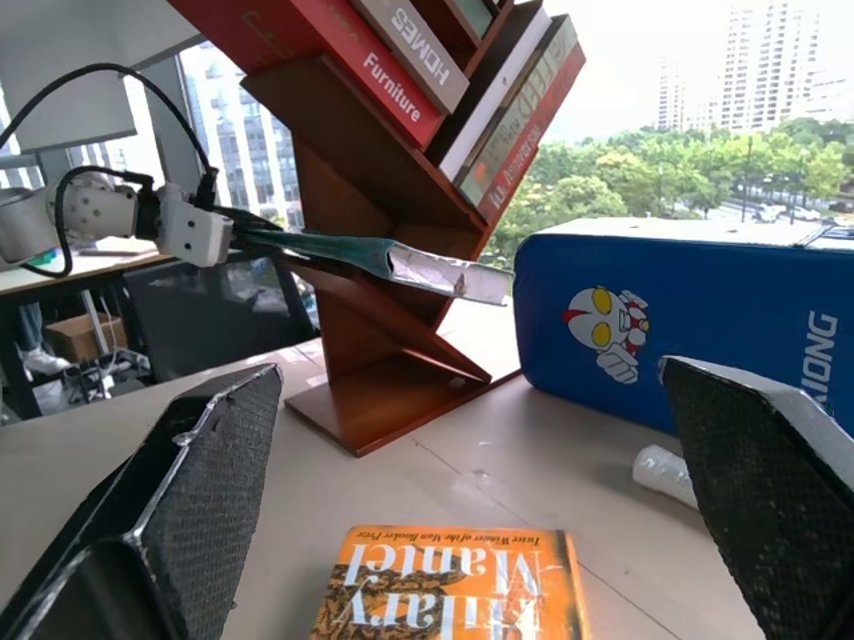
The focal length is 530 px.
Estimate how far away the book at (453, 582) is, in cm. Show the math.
Real size ≈ 14.6 cm
Opposite edges: (330, 582), (579, 582)
Size in the image = 579 - 330 = 249 px
Depth = focal length × real size / size in the image = 530 × 14.6 / 249 = 31.1 cm
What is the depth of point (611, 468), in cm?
43.3
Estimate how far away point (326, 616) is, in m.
0.291
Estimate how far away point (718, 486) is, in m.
0.082
